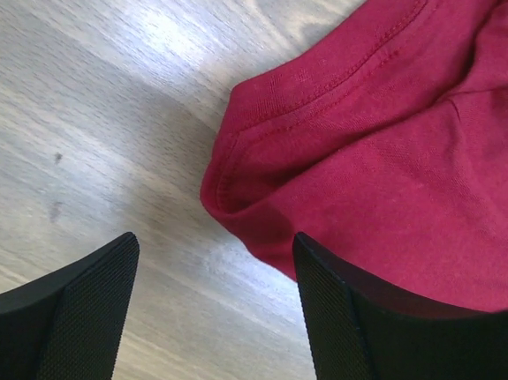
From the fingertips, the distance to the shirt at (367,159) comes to 7.8 cm.
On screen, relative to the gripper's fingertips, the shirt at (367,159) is higher.
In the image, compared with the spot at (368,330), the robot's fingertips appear higher.
